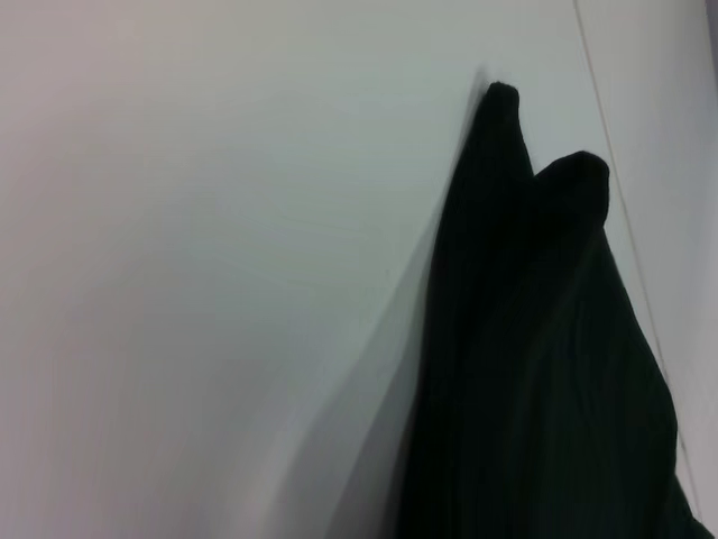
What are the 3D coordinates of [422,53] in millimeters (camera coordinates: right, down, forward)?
(24, -73, 229)

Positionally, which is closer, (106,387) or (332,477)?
(106,387)

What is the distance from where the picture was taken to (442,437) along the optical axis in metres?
0.22

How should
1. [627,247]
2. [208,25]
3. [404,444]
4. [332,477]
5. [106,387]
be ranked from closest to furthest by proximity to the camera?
[106,387]
[208,25]
[332,477]
[404,444]
[627,247]

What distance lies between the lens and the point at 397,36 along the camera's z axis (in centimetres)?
21.5

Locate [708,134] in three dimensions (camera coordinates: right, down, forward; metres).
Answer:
(0.441, -0.173, 0.853)

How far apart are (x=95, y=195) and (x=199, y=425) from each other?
5.0 centimetres

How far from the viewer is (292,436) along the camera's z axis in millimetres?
165

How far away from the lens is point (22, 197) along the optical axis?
111 mm

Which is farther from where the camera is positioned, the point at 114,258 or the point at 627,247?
the point at 627,247

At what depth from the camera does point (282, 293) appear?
16.3 cm

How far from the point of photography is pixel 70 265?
4.63 inches

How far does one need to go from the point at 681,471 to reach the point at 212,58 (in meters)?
0.60

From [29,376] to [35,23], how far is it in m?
0.06

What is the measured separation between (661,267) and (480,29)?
0.37 m

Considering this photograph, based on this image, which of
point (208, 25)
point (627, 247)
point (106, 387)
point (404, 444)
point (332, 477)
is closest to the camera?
point (106, 387)

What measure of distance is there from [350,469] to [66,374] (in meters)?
0.09

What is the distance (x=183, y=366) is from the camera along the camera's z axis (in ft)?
0.45

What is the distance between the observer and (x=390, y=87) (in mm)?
211

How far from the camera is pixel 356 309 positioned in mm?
190

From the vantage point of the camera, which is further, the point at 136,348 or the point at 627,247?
the point at 627,247

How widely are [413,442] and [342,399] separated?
1.74 inches

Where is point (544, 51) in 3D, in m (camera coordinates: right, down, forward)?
(0.094, -0.109, 0.336)
